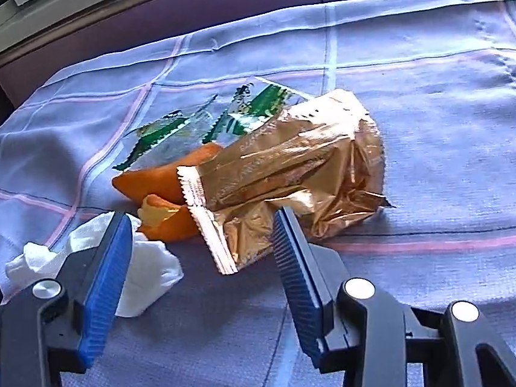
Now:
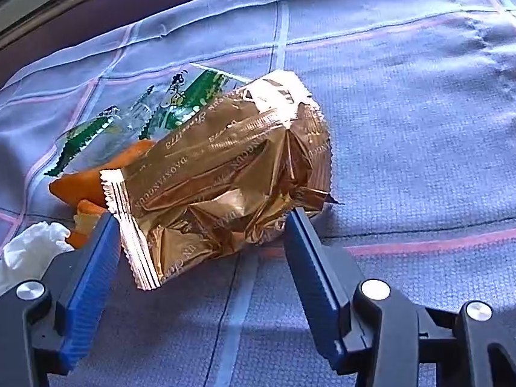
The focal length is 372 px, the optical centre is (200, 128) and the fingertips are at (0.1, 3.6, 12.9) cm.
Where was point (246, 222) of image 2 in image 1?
[313, 218]
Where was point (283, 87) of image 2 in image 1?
[344, 105]
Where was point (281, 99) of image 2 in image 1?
[344, 114]
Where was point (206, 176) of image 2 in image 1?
[279, 177]
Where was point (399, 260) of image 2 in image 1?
[441, 255]
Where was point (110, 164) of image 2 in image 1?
[179, 162]
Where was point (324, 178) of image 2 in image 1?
[379, 184]
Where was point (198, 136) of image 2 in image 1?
[271, 142]
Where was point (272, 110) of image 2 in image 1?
[337, 123]
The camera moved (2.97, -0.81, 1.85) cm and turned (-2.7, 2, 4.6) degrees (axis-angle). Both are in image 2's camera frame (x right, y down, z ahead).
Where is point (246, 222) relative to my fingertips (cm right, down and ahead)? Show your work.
In image 1: (313, 218)
Lens distortion: too large to triangulate
Estimated depth: about 14.0 cm
Right of the camera = (x - centre x) * depth / focal length = (246 - 200) * 14.0 / 372 = 1.7 cm
Down from the camera = (y - centre y) * depth / focal length = (222 - 128) * 14.0 / 372 = 3.5 cm
From the fingertips = (right, down, depth) - fingertips = (1.7, 3.5, 14.0) - (0.1, 3.6, 12.9) = (1.6, -0.1, 1.1) cm
Between the fingers? maybe
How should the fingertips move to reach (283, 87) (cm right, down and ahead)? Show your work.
In image 1: (344, 105)
Lens distortion: too large to triangulate
Estimated depth: about 17.1 cm
Right of the camera = (x - centre x) * depth / focal length = (283 - 200) * 17.1 / 372 = 3.8 cm
Down from the camera = (y - centre y) * depth / focal length = (87 - 128) * 17.1 / 372 = -1.9 cm
From the fingertips = (right, down, depth) - fingertips = (3.8, -1.9, 17.1) - (0.1, 3.6, 12.9) = (3.7, -5.5, 4.2) cm
Between the fingers? no
